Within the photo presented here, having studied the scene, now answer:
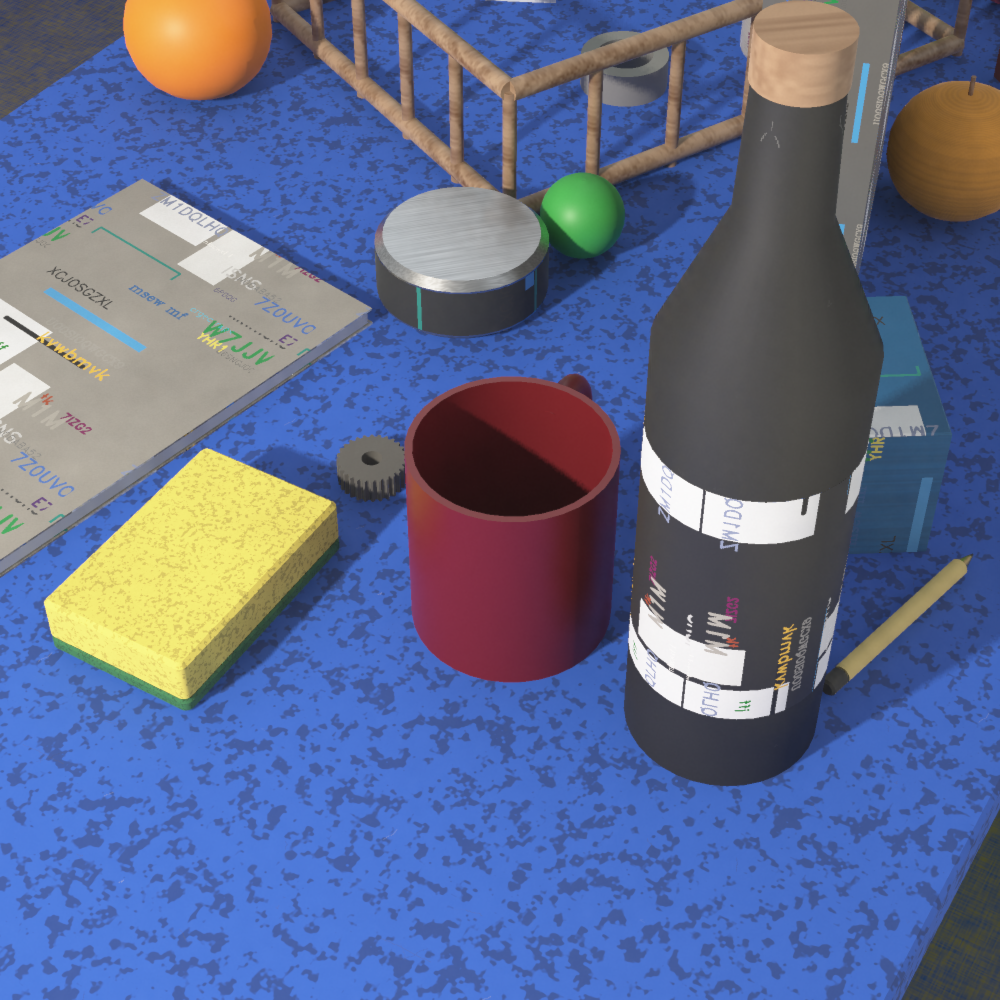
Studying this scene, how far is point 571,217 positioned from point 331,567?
0.773ft

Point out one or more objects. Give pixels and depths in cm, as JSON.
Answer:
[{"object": "mug", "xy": [512, 566], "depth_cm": 70.7}, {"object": "ball", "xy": [583, 215], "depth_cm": 92.5}]

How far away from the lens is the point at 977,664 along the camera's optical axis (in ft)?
2.495

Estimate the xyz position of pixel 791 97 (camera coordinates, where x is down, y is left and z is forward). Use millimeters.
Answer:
(-114, -83, 534)

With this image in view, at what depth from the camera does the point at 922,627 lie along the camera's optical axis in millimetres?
775

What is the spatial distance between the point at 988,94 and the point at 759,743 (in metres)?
0.410

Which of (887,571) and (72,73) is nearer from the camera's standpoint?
(887,571)

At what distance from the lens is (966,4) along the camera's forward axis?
1074 millimetres

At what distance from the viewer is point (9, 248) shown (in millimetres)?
962

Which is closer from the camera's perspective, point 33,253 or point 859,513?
point 859,513

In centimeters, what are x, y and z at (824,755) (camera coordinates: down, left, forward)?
(9.9, -12.5, 72.7)

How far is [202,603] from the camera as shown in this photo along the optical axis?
74.7 cm

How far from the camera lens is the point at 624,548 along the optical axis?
31.80 inches

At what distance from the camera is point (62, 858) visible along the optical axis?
2.272 ft

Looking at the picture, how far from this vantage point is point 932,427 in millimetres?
761

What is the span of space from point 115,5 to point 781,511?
2.353 metres

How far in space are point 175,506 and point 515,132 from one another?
27.7 centimetres

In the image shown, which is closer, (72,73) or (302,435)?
(302,435)
